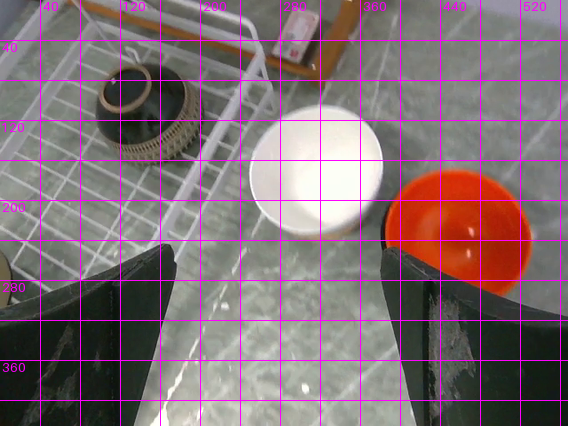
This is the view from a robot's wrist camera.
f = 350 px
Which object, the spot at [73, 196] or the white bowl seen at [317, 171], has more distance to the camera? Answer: the spot at [73, 196]
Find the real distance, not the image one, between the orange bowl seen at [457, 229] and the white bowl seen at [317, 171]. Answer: 14.1 cm
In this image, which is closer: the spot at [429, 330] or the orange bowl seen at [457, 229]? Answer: the spot at [429, 330]
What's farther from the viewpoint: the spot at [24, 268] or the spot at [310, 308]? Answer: the spot at [24, 268]
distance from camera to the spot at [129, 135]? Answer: 33.4 cm
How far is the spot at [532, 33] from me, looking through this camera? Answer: 40.5 cm
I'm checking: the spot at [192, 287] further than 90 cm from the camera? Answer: no
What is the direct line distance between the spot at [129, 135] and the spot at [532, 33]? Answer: 46.5 cm
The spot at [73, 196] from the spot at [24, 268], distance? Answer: 9.9 cm
